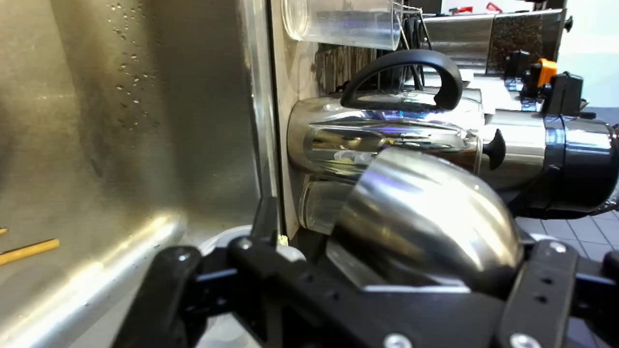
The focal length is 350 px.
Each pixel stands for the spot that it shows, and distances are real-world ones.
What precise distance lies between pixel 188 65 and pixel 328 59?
0.26 meters

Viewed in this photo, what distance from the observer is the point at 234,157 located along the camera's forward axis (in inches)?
14.55

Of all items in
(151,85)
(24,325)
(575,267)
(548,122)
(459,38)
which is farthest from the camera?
(459,38)

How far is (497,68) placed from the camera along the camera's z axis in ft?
3.05

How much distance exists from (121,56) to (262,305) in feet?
1.06

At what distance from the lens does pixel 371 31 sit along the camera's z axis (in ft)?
1.21

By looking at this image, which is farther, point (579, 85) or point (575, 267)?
point (579, 85)

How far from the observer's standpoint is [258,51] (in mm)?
336

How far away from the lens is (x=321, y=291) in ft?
0.28

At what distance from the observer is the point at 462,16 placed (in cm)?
93.0

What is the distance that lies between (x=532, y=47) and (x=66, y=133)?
3.297ft

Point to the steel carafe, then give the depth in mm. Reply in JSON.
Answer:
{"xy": [358, 128], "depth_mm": 388}

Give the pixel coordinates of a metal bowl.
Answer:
[428, 217]

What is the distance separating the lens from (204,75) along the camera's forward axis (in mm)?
342

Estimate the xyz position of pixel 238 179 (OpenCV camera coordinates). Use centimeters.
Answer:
(-7.6, 0.5, 37.9)

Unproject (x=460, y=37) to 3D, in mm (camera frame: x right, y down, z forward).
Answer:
(397, -361, 937)

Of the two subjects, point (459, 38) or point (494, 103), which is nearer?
point (494, 103)

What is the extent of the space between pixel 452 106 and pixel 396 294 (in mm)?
305

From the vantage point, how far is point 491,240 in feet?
0.38
